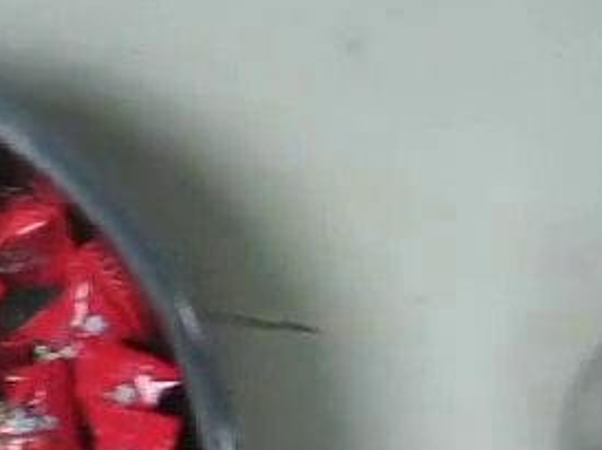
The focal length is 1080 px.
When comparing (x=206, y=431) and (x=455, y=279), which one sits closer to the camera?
(x=206, y=431)

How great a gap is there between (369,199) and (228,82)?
1.87 inches

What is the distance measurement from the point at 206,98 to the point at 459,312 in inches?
3.42

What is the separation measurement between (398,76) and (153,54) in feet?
0.208

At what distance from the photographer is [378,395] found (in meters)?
0.287

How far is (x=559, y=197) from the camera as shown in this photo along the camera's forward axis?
0.934 ft

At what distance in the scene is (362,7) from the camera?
28.3 cm

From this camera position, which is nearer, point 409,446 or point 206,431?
point 206,431

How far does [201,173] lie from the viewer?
285 millimetres

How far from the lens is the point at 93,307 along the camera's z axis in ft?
0.884

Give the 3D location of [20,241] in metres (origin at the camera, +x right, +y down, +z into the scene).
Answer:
(-0.069, 0.004, 0.267)

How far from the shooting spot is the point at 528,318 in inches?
11.27

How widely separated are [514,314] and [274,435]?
0.071 m

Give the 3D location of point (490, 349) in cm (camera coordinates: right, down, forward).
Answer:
(5.0, 3.3, 28.7)

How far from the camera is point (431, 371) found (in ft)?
0.942

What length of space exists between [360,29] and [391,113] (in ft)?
0.074

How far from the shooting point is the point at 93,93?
284 millimetres

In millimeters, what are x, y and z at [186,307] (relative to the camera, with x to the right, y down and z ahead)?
(-26, 19, 249)

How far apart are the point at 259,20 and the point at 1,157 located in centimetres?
7.4

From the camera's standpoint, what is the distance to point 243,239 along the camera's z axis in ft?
0.937

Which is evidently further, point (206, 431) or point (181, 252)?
point (181, 252)
